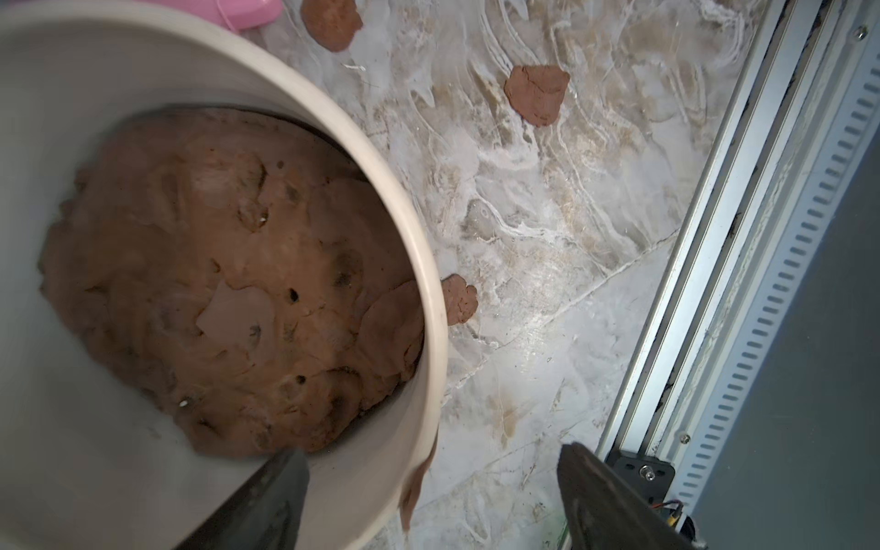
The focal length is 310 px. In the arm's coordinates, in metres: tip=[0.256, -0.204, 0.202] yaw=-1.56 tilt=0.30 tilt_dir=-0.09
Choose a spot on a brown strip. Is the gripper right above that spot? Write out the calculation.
Brown strip: pixel (413, 490)
Spot straight below the gripper: (432, 428)
Error right in the image ≈ -0.007 m
Error up in the image ≈ -0.025 m
Image right, in the arm's axes = (cos(yaw), sin(yaw)) = (cos(-1.56), sin(-1.56)) = (0.011, -1.000)
Image up, in the arm's axes = (-sin(yaw), cos(yaw)) = (1.000, 0.011)
Move = error right × image right + error up × image up = -0.007 × (0.011, -1.000) + (-0.025) × (1.000, 0.011) = (-0.025, 0.007) m
Goal = tip + move = (0.256, -0.204) + (-0.025, 0.007) = (0.231, -0.197) m
Length of the move = √((-0.025)² + 0.007²) = 0.026 m
Lined up (within 0.02 m)? 0.026 ≥ 0.02, so no
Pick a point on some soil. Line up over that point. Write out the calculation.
Soil: pixel (214, 286)
Spot straight below the gripper: (432, 428)
Error right in the image ≈ -0.108 m
Error up in the image ≈ 0.041 m
Image right, in the arm's axes = (cos(yaw), sin(yaw)) = (cos(-1.56), sin(-1.56)) = (0.011, -1.000)
Image up, in the arm's axes = (-sin(yaw), cos(yaw)) = (1.000, 0.011)
Move = error right × image right + error up × image up = -0.108 × (0.011, -1.000) + 0.041 × (1.000, 0.011) = (0.040, 0.108) m
Goal = tip + move = (0.256, -0.204) + (0.040, 0.108) = (0.296, -0.096) m
Length of the move = √(0.040² + 0.108²) = 0.115 m
Lined up before moving (within 0.02 m)? 0.115 ≥ 0.02, so no
